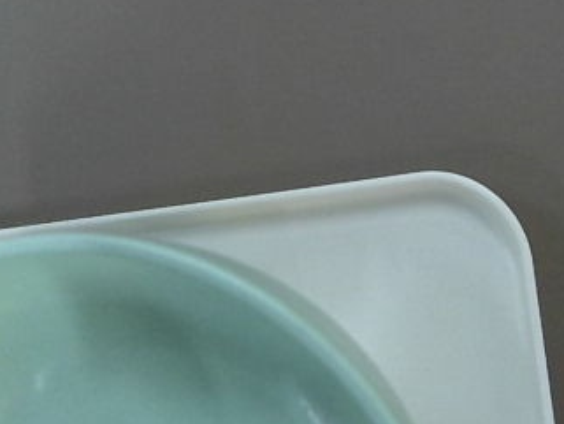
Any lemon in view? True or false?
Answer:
false
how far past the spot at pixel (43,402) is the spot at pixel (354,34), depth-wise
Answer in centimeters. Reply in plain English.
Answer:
9.0 cm farther.
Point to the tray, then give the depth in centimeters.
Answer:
(475,270), 29.1 cm
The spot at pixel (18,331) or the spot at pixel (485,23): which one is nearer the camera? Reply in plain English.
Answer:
Looks like the spot at pixel (18,331).
